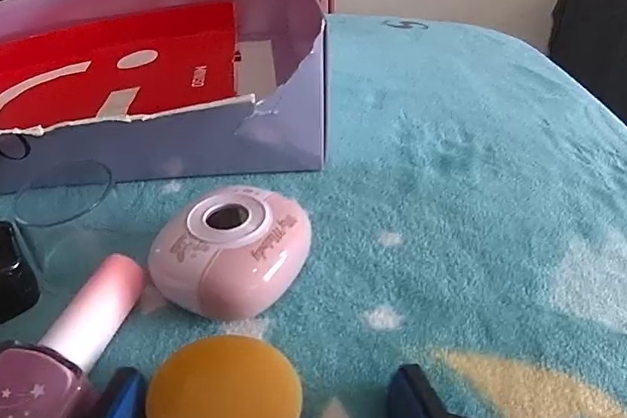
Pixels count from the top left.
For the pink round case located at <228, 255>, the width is 0.043 metres.
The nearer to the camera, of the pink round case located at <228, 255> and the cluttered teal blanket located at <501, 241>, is the pink round case.
